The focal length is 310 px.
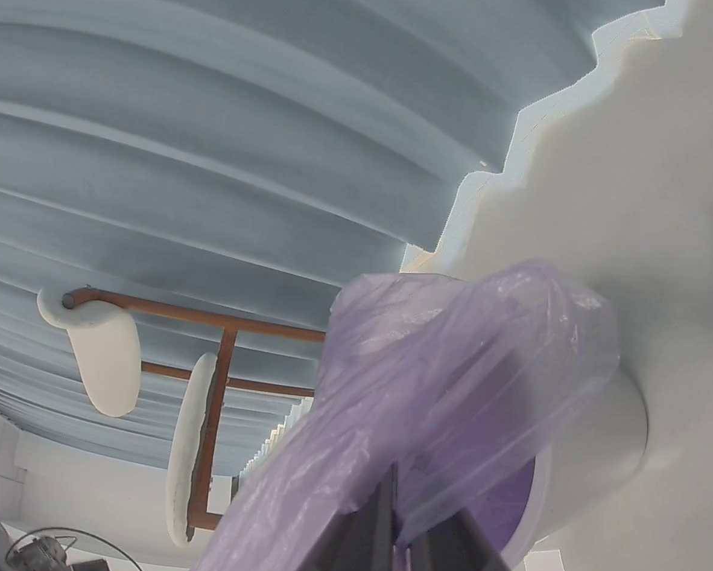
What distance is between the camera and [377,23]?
370mm

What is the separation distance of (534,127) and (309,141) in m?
0.40

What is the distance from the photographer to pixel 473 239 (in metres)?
0.57

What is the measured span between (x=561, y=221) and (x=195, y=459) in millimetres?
662

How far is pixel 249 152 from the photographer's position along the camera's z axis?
486 millimetres

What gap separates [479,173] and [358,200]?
25.8 cm

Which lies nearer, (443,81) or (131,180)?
(443,81)

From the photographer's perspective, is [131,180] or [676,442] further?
[131,180]

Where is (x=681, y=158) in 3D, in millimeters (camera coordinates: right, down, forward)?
(373, -158, 229)

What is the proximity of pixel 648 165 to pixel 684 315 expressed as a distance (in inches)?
7.73

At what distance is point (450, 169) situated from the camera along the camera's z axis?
1.954 ft

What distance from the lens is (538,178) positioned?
0.44m

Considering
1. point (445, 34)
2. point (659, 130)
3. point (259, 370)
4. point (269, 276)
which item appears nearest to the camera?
point (659, 130)

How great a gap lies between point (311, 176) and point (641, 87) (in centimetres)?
53.0

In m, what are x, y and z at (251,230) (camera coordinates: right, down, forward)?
(-0.221, -0.113, 0.644)

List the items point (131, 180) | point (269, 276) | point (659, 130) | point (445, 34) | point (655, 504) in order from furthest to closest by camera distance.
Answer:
point (269, 276), point (131, 180), point (445, 34), point (659, 130), point (655, 504)

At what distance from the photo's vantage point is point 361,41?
372 mm

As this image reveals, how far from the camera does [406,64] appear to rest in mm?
401

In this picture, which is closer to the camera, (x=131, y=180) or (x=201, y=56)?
(x=201, y=56)

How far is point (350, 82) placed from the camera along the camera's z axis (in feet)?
1.36

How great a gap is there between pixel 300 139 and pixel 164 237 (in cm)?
34.4

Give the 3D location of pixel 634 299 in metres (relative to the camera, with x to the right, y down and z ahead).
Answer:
(0.315, 0.013, 0.269)

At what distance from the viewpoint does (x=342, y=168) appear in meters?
0.54
